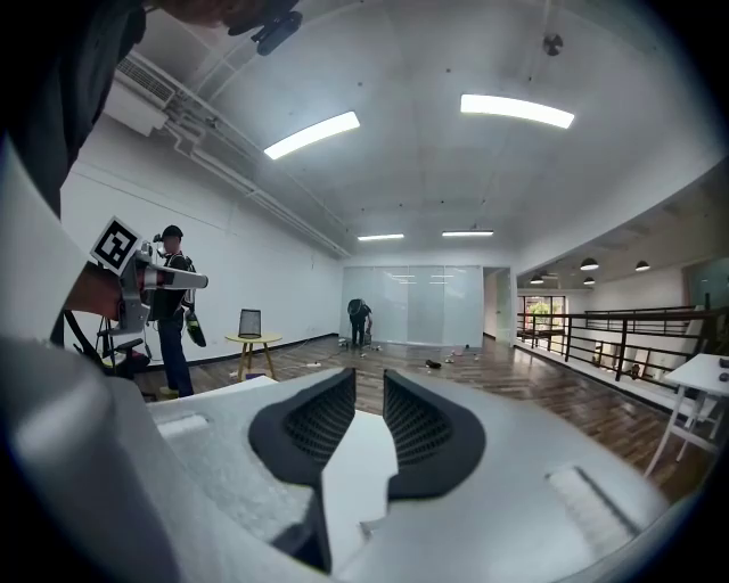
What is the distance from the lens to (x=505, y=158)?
195.8 centimetres

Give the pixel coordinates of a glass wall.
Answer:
(416,304)

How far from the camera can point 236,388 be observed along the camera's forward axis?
1.430ft

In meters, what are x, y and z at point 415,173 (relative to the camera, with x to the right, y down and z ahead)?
(0.770, -2.127, 2.726)

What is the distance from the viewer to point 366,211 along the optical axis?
4.070m

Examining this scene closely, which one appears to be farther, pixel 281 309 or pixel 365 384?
pixel 281 309

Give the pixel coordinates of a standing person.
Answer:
[173, 306]

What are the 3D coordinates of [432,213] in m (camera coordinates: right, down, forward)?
(1.369, -1.778, 3.650)

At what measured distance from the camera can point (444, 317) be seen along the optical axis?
4172 mm

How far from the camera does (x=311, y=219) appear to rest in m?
3.692

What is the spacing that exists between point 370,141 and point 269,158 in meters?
1.605

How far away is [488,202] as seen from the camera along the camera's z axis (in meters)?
3.145

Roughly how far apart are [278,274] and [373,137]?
288.8cm

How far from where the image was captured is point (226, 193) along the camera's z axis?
194.5 centimetres

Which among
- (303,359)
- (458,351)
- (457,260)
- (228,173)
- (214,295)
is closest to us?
(228,173)

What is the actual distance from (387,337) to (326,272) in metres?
2.413

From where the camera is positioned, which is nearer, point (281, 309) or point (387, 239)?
point (281, 309)

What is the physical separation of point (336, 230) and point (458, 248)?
3.351m

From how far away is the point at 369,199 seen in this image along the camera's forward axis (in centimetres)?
360.1
